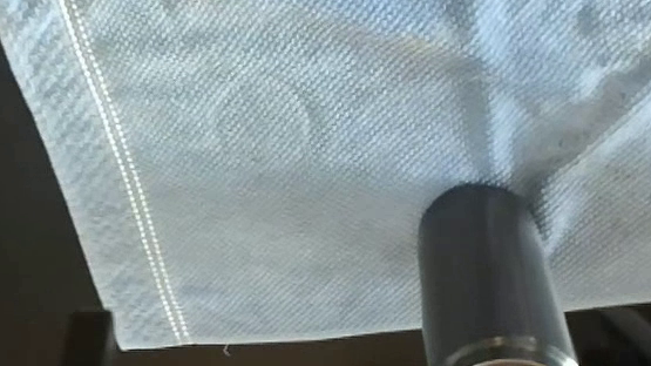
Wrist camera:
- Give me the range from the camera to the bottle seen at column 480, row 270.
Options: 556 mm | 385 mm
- 556 mm
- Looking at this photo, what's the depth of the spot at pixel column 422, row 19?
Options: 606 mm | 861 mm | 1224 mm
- 606 mm
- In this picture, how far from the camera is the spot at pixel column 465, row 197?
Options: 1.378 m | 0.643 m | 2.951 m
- 0.643 m
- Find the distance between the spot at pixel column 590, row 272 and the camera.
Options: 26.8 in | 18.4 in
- 26.8 in
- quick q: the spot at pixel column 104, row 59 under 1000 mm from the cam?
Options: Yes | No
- Yes
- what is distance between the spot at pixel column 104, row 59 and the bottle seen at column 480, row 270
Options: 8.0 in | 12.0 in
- 12.0 in
